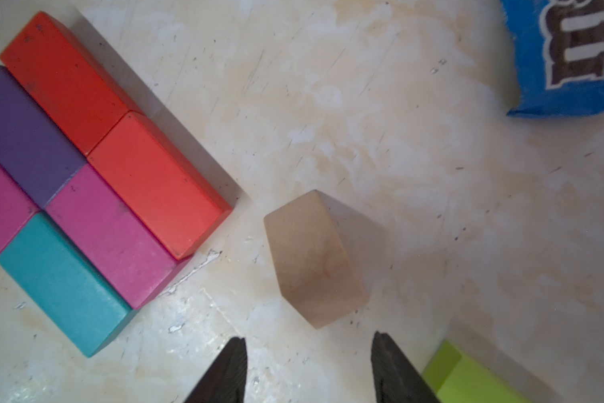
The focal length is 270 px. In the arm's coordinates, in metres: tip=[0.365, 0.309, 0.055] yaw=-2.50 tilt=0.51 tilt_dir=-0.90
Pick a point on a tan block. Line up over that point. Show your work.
Tan block: at (321, 287)
Going straight down, the gripper lands at: (310, 319)
Gap right in the picture ≈ 0.005 m
Gap up in the picture ≈ 0.018 m
Picture right, in the arm's axes = (cos(yaw), sin(yaw)) = (cos(-2.50), sin(-2.50)) = (-0.801, -0.598)
Picture up, in the arm's axes = (-sin(yaw), cos(yaw)) = (0.598, -0.801)
Move = gap right × picture right + gap up × picture up = 0.005 × (-0.801, -0.598) + 0.018 × (0.598, -0.801) = (0.007, -0.017) m
Target = tip + move = (0.365, 0.309) + (0.007, -0.017) = (0.372, 0.292) m
Length of the move = √(0.007² + (-0.017)²) = 0.018 m
Already lined up (within 0.02 m)? 0.018 < 0.02, so yes
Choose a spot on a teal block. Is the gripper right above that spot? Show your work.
Teal block: at (41, 258)
Going straight down, the gripper lands at: (310, 319)
Gap right in the picture ≈ -0.121 m
Gap up in the picture ≈ 0.025 m
Picture right, in the arm's axes = (cos(yaw), sin(yaw)) = (cos(-2.50), sin(-2.50)) = (-0.801, -0.598)
Picture up, in the arm's axes = (-sin(yaw), cos(yaw)) = (0.598, -0.801)
Move = gap right × picture right + gap up × picture up = -0.121 × (-0.801, -0.598) + 0.025 × (0.598, -0.801) = (0.112, 0.052) m
Target = tip + move = (0.365, 0.309) + (0.112, 0.052) = (0.477, 0.361) m
Length of the move = √(0.112² + 0.052²) = 0.123 m
Lined up (within 0.02 m)? 0.123 ≥ 0.02, so no
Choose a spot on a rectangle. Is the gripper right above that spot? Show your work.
Rectangle: at (92, 215)
Going straight down, the gripper lands at: (310, 319)
Gap right in the picture ≈ -0.098 m
Gap up in the picture ≈ 0.044 m
Picture right, in the arm's axes = (cos(yaw), sin(yaw)) = (cos(-2.50), sin(-2.50)) = (-0.801, -0.598)
Picture up, in the arm's axes = (-sin(yaw), cos(yaw)) = (0.598, -0.801)
Move = gap right × picture right + gap up × picture up = -0.098 × (-0.801, -0.598) + 0.044 × (0.598, -0.801) = (0.105, 0.023) m
Target = tip + move = (0.365, 0.309) + (0.105, 0.023) = (0.470, 0.332) m
Length of the move = √(0.105² + 0.023²) = 0.107 m
Lined up (within 0.02 m)? 0.107 ≥ 0.02, so no
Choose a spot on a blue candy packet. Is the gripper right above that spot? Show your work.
Blue candy packet: at (572, 15)
Going straight down, the gripper lands at: (310, 319)
Gap right in the picture ≈ 0.110 m
Gap up in the picture ≈ 0.124 m
Picture right, in the arm's axes = (cos(yaw), sin(yaw)) = (cos(-2.50), sin(-2.50)) = (-0.801, -0.598)
Picture up, in the arm's axes = (-sin(yaw), cos(yaw)) = (0.598, -0.801)
Move = gap right × picture right + gap up × picture up = 0.110 × (-0.801, -0.598) + 0.124 × (0.598, -0.801) = (-0.014, -0.165) m
Target = tip + move = (0.365, 0.309) + (-0.014, -0.165) = (0.351, 0.144) m
Length of the move = √((-0.014)² + (-0.165)²) = 0.166 m
Lined up (within 0.02 m)? 0.166 ≥ 0.02, so no
